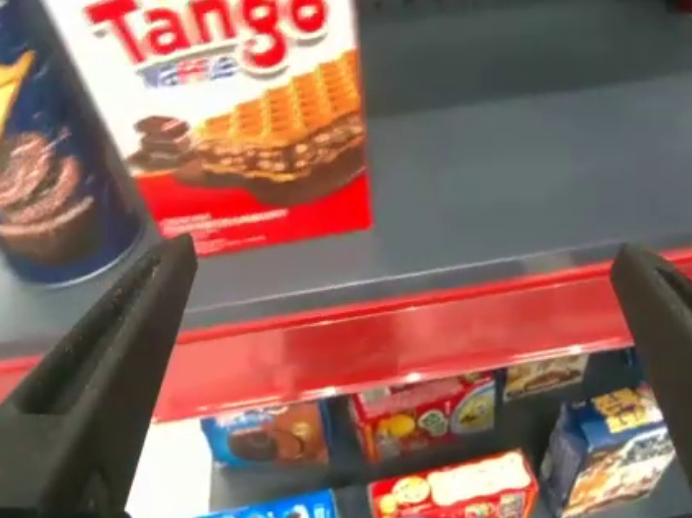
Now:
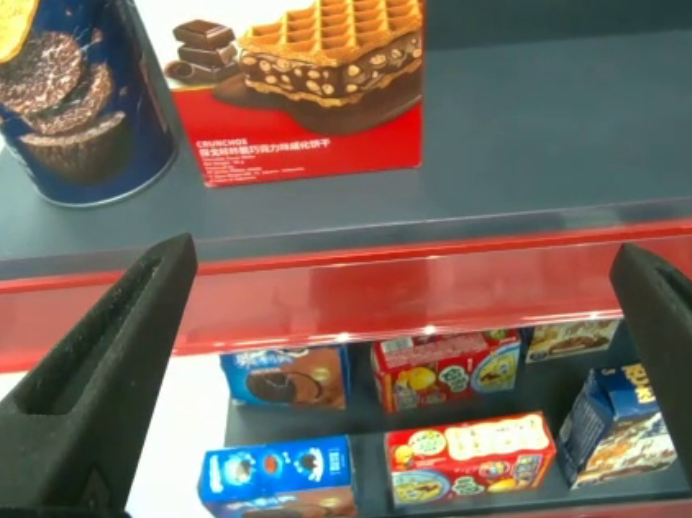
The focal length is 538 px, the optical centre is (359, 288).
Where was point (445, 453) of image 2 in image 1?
[429, 499]
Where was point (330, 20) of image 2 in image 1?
[277, 107]
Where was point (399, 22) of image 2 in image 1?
[339, 104]
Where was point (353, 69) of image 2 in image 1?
[301, 147]
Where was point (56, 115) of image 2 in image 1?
[27, 205]
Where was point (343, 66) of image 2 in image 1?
[291, 145]
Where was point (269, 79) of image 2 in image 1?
[224, 161]
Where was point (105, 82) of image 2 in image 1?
[72, 172]
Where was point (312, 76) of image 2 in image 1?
[263, 156]
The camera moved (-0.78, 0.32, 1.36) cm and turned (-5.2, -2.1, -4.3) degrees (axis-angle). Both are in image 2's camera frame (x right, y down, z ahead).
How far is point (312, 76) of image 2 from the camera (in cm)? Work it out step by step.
In image 1: (263, 156)
Lens distortion: small
Without the rotation = (263, 156) rotated by (5.2, 2.1, 4.3) degrees = (293, 98)
Parallax in y = 98 - 76 = 22 px
Pixels from centre = 98 - 288 = -190 px
Depth = (focal length * move down - pixels from centre * move ahead) / parallax = (538 * 0.32 - (-190) * 1.36) / 22 = (172.16 - (-258.4)) / 22 = 430.56 / 22 = 19.6 cm
